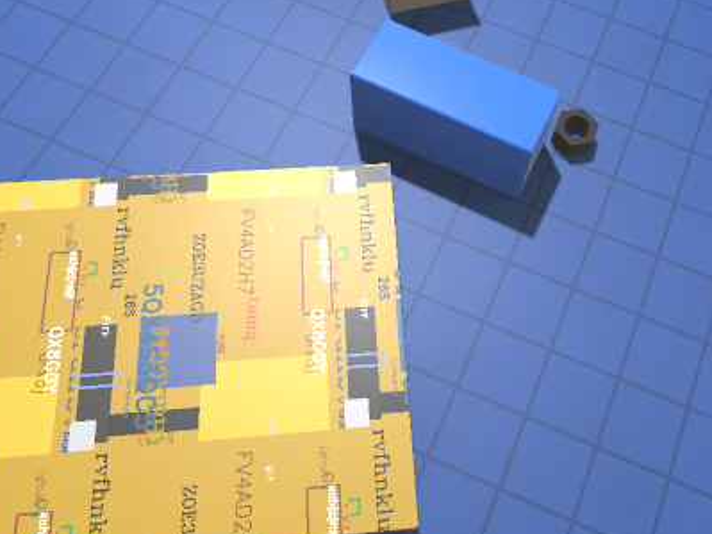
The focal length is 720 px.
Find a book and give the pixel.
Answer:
(141, 361)

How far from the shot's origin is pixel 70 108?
35.8cm

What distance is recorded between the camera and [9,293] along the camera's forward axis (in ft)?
1.019

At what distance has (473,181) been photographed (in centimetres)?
33.5

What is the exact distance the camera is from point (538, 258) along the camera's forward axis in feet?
1.045

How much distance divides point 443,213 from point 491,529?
0.137 metres

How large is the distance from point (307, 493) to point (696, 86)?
271mm

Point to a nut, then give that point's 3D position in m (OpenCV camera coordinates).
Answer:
(575, 122), at (0.106, -0.070, 0.339)

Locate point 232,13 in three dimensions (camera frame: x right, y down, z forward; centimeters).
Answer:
(-6.2, -13.0, 37.7)

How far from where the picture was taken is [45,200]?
32.6cm

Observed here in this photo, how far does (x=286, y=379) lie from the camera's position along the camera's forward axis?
0.956 ft

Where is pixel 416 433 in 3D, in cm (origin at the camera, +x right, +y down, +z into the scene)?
(2.5, 6.7, 29.2)

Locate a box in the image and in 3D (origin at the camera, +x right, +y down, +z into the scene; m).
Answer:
(452, 106), at (0.041, -0.068, 0.303)

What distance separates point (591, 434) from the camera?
0.944ft

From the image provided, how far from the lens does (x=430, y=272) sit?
0.318 m
